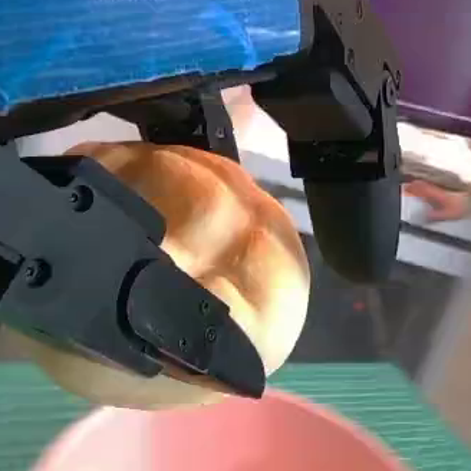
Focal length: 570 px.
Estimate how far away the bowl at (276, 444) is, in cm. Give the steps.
True span ≈ 17.4 cm
Opposite edges: (53, 442), (379, 442)
Span in pixels = 379 − 53 = 326 px
Distance = focal length × true span ÷ span in pixels = 570 × 17.4 ÷ 326 = 30.4 cm
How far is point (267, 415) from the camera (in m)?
0.326
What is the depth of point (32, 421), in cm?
37.8
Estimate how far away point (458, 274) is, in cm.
116.4
